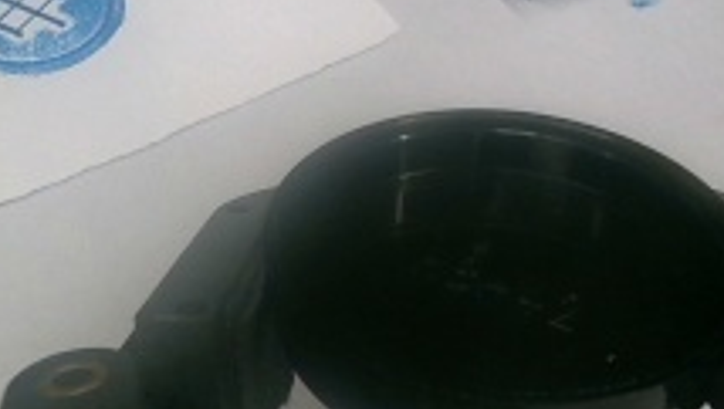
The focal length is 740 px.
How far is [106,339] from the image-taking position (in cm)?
15.4

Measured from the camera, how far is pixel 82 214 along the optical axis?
170 mm

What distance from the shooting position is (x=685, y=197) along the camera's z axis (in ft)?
0.309

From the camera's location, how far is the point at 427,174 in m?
0.106

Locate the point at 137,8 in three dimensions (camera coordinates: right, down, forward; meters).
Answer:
(-0.060, -0.053, 0.205)

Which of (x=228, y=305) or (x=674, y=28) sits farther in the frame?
(x=674, y=28)

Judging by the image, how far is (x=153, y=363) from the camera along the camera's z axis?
0.069 m

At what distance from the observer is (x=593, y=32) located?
0.701 feet

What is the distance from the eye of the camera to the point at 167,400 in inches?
2.70

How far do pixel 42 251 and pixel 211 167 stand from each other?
0.134 feet

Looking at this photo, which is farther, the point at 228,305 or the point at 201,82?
the point at 201,82

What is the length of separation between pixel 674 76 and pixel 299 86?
0.352 feet

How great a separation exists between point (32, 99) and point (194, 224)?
0.054m

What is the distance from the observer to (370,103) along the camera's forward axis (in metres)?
0.193

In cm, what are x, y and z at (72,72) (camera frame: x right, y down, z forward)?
(-7.2, -3.3, 19.2)

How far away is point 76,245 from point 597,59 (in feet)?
0.478

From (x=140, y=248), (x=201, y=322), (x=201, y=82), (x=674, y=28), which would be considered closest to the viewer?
(x=201, y=322)

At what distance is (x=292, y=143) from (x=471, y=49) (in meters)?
0.060

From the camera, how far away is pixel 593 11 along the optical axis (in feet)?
0.717

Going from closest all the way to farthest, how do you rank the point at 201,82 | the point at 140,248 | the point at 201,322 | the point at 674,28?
the point at 201,322 → the point at 140,248 → the point at 201,82 → the point at 674,28

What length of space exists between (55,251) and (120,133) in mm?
34

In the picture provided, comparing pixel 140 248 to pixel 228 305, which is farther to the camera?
pixel 140 248

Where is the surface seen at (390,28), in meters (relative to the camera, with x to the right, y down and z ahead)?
(0.009, -0.049, 0.208)
